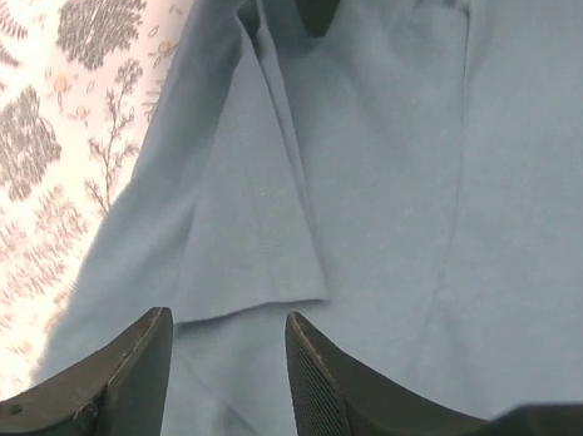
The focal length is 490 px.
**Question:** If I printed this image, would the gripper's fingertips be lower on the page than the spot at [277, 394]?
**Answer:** No.

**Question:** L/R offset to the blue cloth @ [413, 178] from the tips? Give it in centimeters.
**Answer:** I'd say 8.8 centimeters right.

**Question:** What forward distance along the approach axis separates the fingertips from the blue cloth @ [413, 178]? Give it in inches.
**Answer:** Around 3.9 inches forward.

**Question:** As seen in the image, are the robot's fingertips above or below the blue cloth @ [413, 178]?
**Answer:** The robot's fingertips appear below the blue cloth @ [413, 178] in the image.

